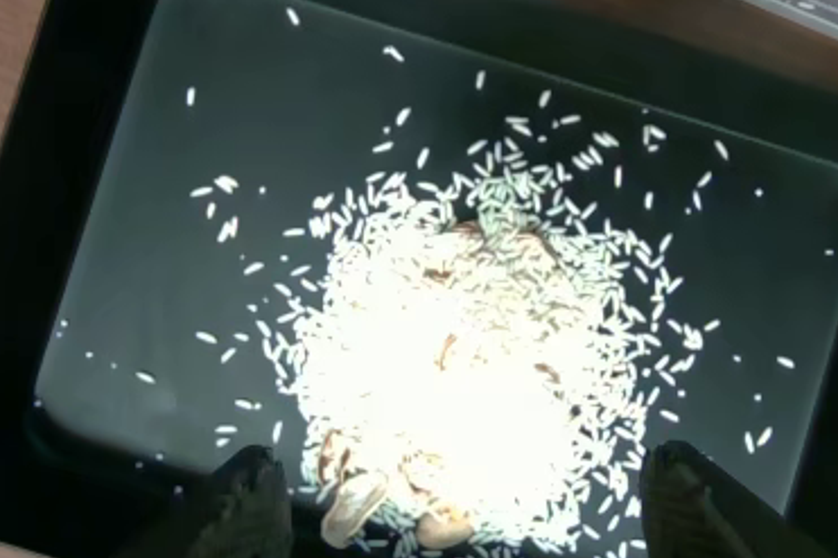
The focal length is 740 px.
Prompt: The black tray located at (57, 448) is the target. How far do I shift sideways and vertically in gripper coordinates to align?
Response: left: 12.8 cm, down: 9.7 cm

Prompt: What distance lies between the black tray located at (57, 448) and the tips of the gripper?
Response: 19.3 cm

